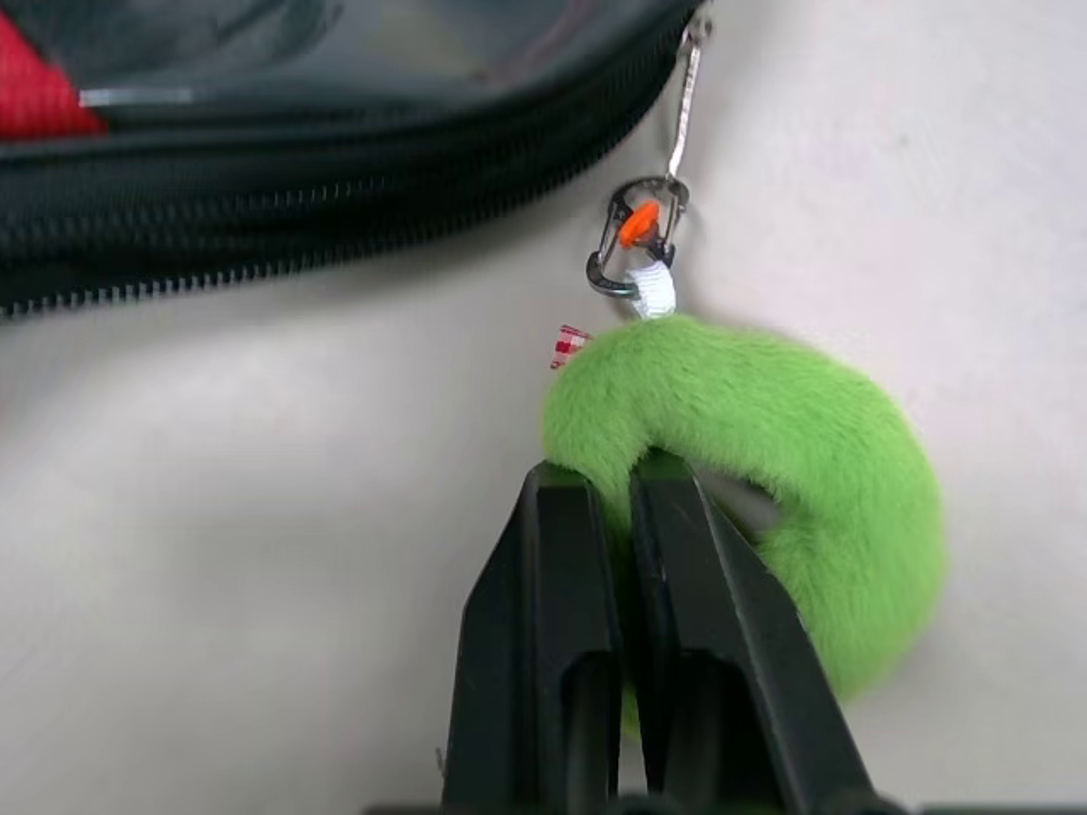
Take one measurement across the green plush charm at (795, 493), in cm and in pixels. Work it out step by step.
Actual size ~ 6.0 cm
Edges: (590, 341), (937, 599)
Size in pixels = sqrt((937 - 590)**2 + (599 - 341)**2) = 432 px
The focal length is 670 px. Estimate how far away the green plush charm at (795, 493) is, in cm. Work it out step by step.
Depth = focal length * actual size / size in pixels = 670 * 6.0 / 432 = 9.3 cm
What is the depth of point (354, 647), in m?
0.105
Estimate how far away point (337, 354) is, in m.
0.113
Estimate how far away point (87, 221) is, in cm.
8.7
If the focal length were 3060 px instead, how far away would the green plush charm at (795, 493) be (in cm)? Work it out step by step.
Depth = focal length * actual size / size in pixels = 3060 * 6.0 / 432 = 42.5 cm
